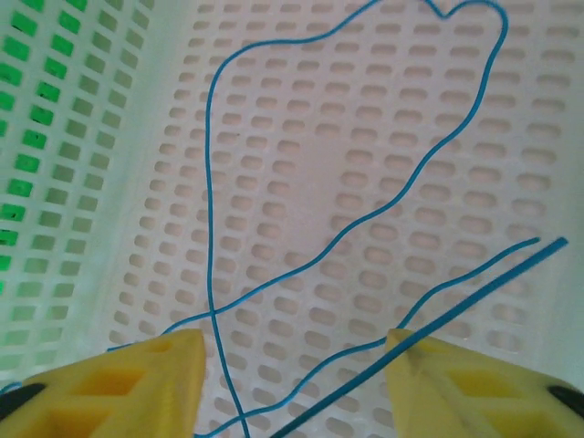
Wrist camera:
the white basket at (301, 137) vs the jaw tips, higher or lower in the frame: Higher
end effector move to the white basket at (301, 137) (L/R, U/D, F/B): Right: 0.3 cm / up: 3.4 cm / forward: 8.5 cm
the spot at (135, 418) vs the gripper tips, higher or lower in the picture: Lower
